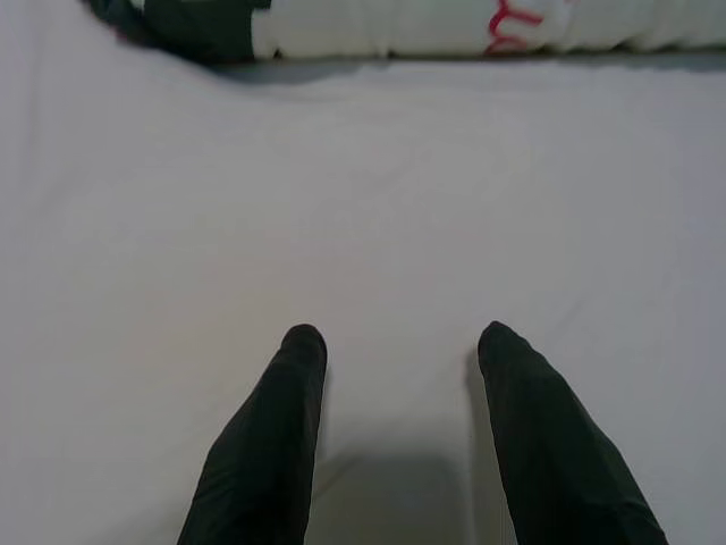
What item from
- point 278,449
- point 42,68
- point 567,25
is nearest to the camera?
point 278,449

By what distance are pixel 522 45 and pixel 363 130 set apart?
8.5cm

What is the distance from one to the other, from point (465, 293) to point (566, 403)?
0.069 metres

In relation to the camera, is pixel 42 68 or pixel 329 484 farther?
pixel 42 68

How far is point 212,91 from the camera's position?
0.713ft

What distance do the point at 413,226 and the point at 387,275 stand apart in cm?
2.3

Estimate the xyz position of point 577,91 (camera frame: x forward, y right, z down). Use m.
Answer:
(0.199, 0.091, -0.078)

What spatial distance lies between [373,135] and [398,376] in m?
0.108

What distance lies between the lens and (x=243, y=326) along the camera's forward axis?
138mm

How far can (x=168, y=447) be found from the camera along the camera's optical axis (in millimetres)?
117

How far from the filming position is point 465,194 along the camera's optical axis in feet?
0.552

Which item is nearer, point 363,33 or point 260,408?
point 260,408

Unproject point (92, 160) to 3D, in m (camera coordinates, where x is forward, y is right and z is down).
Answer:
(0.195, -0.117, -0.047)

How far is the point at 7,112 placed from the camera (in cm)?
22.1

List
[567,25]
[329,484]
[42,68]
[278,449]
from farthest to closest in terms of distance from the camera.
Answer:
1. [42,68]
2. [567,25]
3. [329,484]
4. [278,449]

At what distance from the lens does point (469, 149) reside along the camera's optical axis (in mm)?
183

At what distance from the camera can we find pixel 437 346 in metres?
0.129

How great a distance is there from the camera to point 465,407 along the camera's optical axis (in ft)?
0.387

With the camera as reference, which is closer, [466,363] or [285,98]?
[466,363]

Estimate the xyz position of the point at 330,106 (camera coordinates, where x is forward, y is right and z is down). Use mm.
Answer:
(204, -16, -74)

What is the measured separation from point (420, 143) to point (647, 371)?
114 millimetres

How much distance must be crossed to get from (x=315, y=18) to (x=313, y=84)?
28 mm

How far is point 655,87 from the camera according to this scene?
0.198 m
